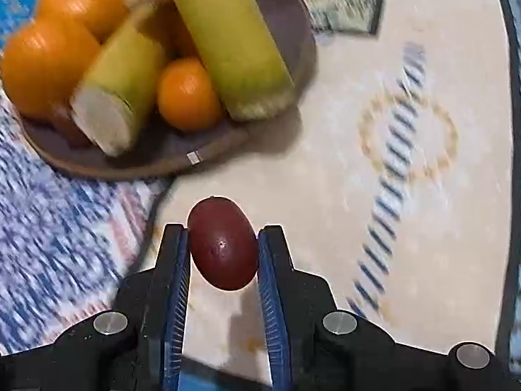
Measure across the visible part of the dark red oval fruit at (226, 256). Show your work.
Actual size ≈ 2.8 cm
Edge pixels: (209, 197), (237, 290)
Apparent size = √((237 - 209)² + (290 - 197)²) = 97 px
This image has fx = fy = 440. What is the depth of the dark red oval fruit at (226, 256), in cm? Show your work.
Distance from the camera = focal length · actual size / apparent size = 440 · 2.8 / 97 = 12.7 cm
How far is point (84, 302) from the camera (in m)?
0.18
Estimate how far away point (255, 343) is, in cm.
16.8
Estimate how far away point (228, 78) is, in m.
0.20
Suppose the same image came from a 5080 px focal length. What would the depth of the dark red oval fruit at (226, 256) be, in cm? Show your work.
Distance from the camera = focal length · actual size / apparent size = 5080 · 2.8 / 97 = 146.6 cm
